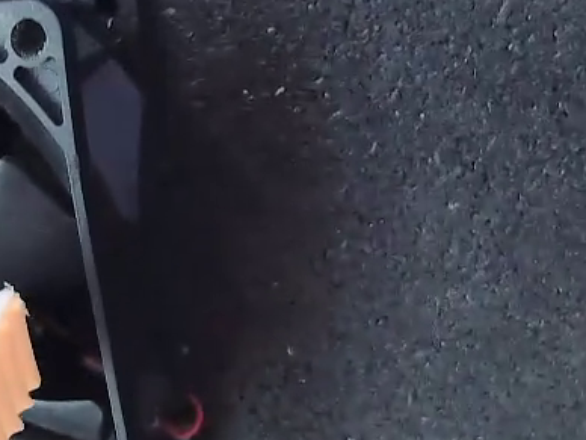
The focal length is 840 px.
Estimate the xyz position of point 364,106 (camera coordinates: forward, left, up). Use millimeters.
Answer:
(123, -11, 17)

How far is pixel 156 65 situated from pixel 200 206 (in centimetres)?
2.4

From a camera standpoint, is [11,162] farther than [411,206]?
No

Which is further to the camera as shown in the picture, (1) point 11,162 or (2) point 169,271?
(2) point 169,271

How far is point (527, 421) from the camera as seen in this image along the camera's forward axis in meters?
0.141

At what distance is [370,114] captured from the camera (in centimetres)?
12.4

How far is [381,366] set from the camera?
0.460 ft

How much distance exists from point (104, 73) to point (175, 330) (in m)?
0.050

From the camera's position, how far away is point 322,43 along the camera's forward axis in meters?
0.121

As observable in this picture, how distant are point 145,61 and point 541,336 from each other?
7.9cm

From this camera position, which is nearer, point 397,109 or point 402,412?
point 397,109

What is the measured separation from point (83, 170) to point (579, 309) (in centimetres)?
8.2

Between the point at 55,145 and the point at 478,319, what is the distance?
0.241 ft

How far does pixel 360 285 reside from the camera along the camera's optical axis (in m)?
0.135

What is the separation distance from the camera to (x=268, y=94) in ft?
0.410

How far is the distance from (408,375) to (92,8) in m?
0.080

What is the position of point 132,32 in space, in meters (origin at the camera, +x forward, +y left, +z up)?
(0.122, 0.025, 0.028)

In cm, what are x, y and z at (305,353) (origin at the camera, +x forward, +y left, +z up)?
(14.1, -0.2, -2.3)

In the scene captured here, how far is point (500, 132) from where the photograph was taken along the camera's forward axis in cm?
12.2

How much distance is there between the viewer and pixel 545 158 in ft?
0.402

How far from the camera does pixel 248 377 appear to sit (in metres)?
0.145
